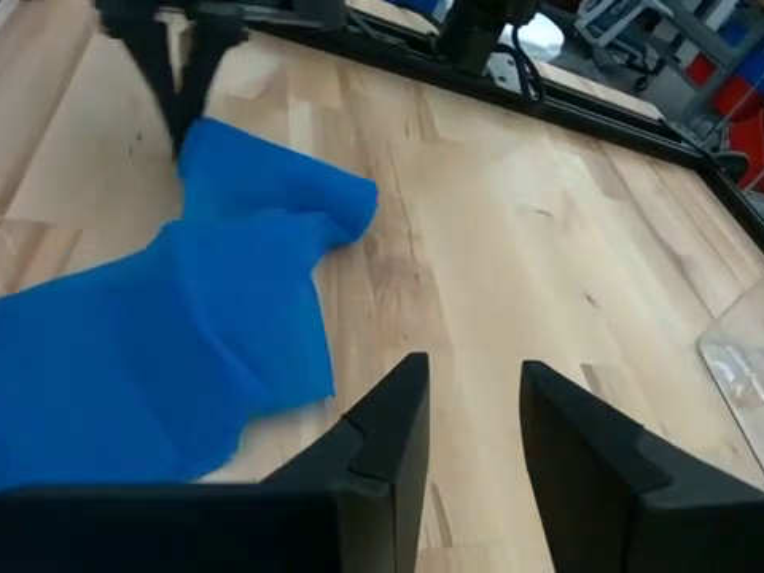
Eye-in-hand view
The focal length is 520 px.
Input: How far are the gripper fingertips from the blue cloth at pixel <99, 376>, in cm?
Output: 17.0 cm away.
